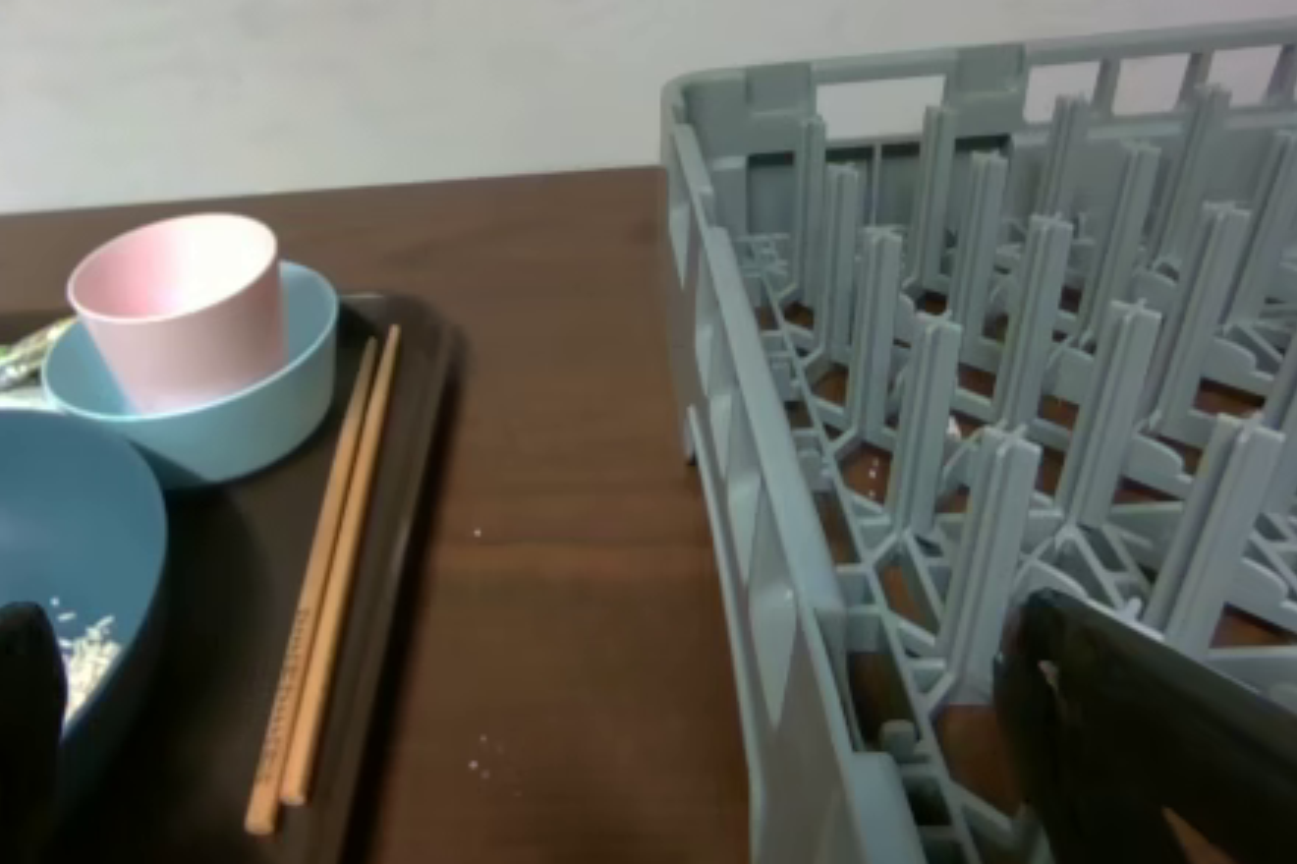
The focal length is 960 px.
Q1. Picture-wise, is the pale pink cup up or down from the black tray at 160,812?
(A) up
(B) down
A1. A

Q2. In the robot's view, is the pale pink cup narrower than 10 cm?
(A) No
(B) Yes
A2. B

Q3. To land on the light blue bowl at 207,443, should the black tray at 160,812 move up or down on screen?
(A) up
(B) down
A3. A

